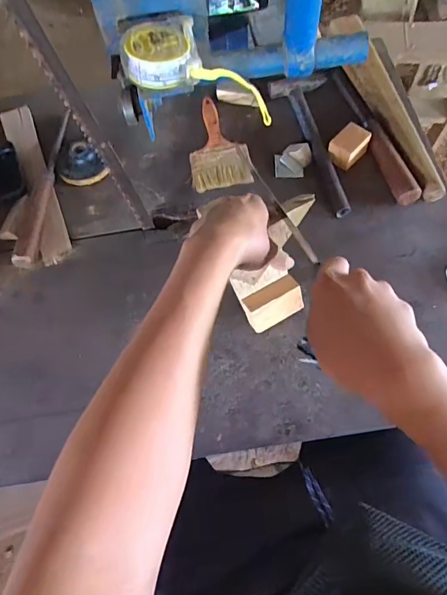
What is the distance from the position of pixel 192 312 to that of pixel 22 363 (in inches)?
13.71

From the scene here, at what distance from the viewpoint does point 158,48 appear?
1.142 feet

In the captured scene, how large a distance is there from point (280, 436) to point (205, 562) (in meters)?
0.19

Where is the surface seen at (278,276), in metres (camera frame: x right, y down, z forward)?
(0.067, -0.026, 0.511)

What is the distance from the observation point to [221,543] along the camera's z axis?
52.6 centimetres

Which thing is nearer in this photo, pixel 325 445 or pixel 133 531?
pixel 133 531

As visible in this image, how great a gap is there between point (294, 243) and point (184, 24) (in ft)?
0.99

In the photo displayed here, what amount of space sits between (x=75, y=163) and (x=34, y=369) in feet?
1.04

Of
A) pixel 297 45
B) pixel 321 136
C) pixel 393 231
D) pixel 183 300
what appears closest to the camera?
pixel 183 300

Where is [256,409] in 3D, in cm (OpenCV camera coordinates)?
(4.0, 13.4, 49.7)

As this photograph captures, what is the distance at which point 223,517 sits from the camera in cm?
54.4

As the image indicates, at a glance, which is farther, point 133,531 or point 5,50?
point 5,50

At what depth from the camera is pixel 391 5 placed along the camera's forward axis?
111.4 centimetres

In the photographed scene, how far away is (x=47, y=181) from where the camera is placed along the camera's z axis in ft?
2.09

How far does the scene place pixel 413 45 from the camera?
1046 mm

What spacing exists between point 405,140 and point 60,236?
1.703 ft

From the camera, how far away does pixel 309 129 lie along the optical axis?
0.64m

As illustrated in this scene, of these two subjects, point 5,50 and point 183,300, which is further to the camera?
point 5,50

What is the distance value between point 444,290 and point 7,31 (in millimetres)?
2147

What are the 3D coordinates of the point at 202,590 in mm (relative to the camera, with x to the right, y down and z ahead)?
(-23, 325, 460)

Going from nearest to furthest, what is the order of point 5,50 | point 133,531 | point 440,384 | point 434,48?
point 133,531 < point 440,384 < point 434,48 < point 5,50

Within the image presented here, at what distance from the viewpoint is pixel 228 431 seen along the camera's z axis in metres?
0.49

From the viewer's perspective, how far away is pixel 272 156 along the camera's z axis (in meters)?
0.64
